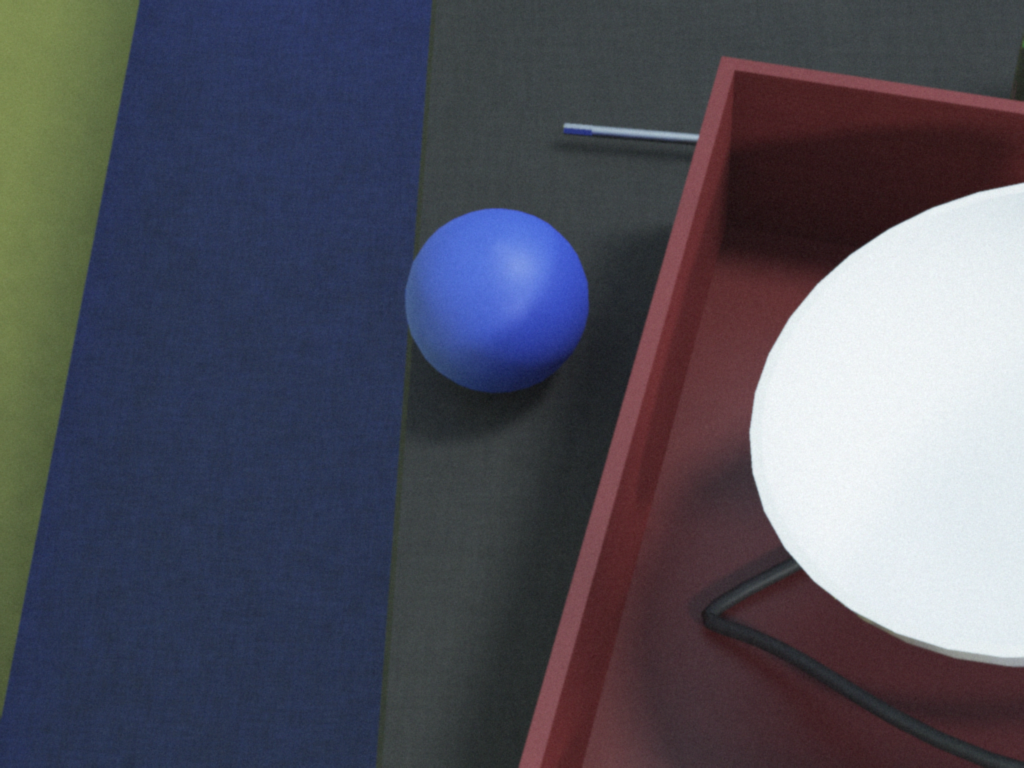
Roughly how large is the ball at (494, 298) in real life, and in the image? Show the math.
True span: about 5.6 cm
Edges: (432, 236), (561, 365)
Apparent span = sqrt((561 - 432)^2 + (365 - 236)^2) = 182 px
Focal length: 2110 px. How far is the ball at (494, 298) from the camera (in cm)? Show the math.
Depth = focal length * true span / apparent span = 2110 * 5.6 / 182 = 64.9 cm
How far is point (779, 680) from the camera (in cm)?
59.7
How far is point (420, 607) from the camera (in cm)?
62.0
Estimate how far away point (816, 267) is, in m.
0.687
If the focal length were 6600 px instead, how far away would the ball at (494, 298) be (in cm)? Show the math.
Depth = focal length * true span / apparent span = 6600 * 5.6 / 182 = 203.1 cm
